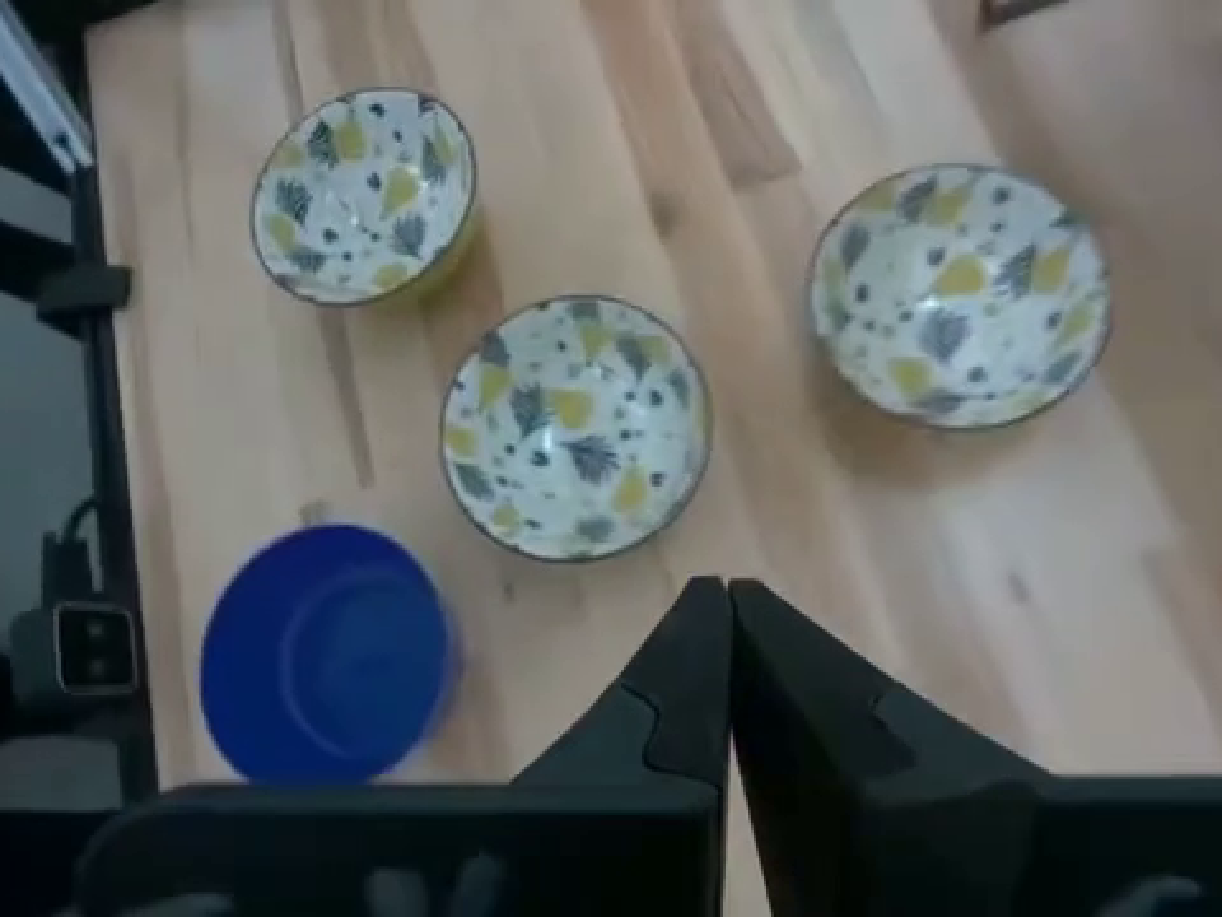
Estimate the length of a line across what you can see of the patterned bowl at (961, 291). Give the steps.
Actual size ≈ 11.9 cm
Edges: (810, 298), (1108, 298)
Apparent size = 1108 - 810 = 298 px
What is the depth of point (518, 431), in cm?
40.1
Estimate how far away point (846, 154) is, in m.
0.429
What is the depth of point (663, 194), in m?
0.442
